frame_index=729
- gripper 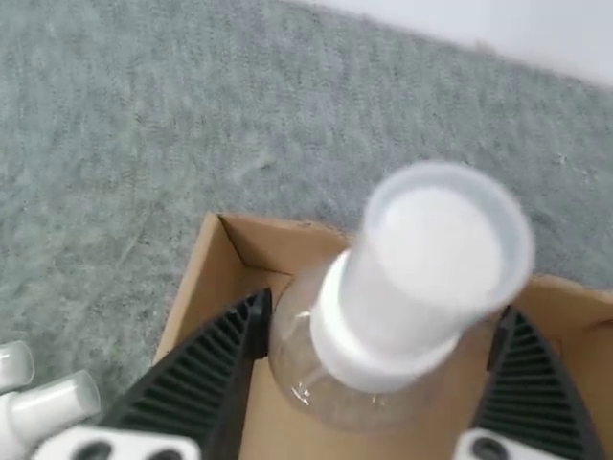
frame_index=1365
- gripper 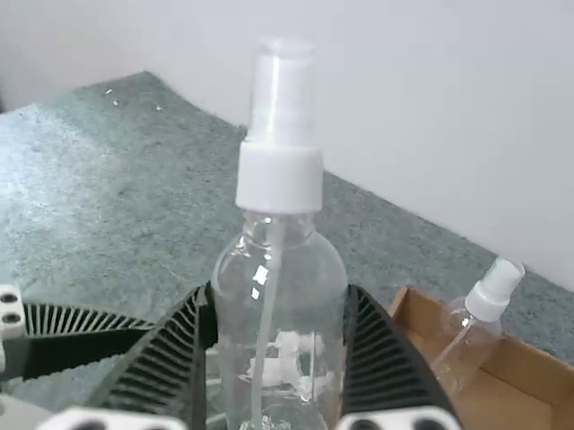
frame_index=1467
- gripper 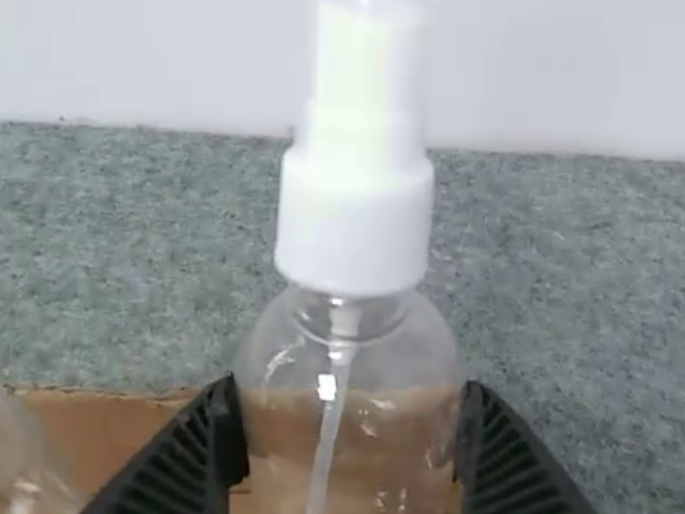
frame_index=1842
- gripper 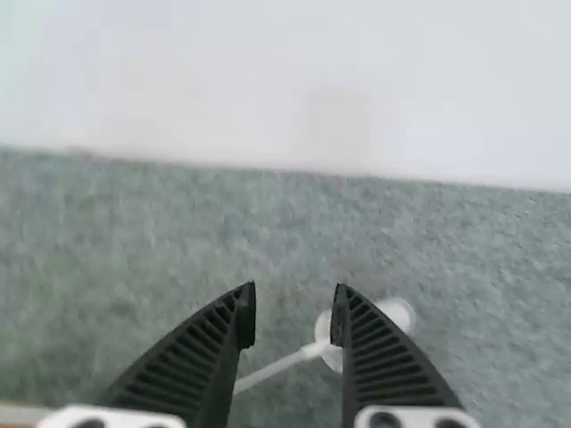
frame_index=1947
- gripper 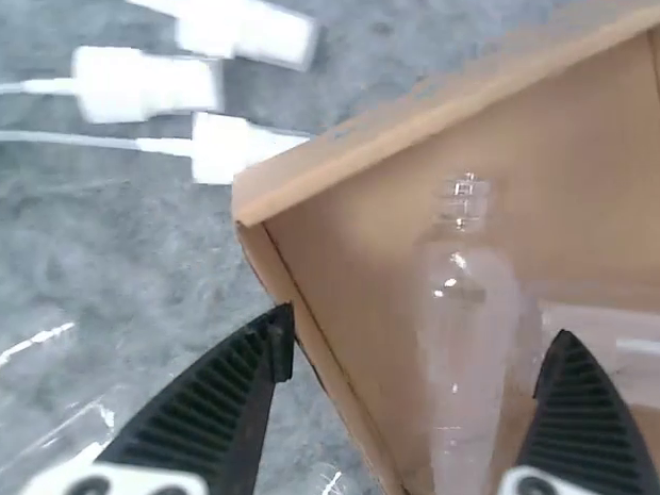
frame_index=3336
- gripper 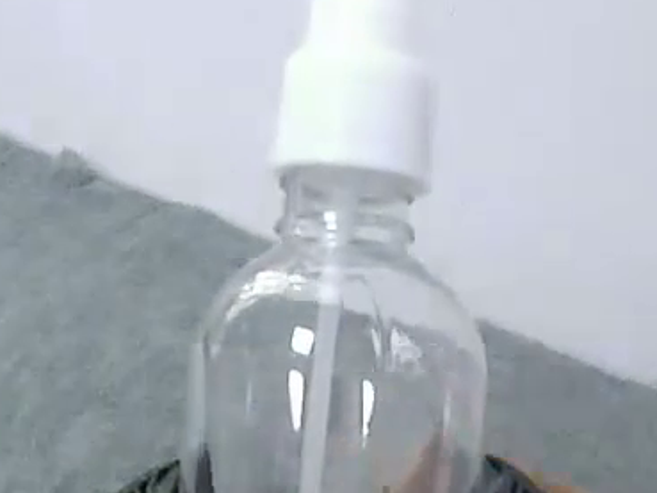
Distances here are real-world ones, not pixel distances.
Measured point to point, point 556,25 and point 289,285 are 13.7 in apart.
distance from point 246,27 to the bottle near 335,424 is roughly 16.6 in
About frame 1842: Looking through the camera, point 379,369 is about 3.6 in away.
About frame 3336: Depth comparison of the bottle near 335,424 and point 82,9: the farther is point 82,9.
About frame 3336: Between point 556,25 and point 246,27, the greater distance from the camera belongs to point 246,27.
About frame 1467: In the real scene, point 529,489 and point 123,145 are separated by 14.7 in, point to point.
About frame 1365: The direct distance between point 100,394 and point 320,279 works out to 2.6 in.
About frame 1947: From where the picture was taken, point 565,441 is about 3.4 in away.
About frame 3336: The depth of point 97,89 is 22.3 in.
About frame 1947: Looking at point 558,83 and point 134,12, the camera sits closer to point 134,12.
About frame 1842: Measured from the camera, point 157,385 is 3.3 in away.
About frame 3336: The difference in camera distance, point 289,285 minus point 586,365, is -15.0 in.
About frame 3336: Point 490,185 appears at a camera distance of 18.5 in.
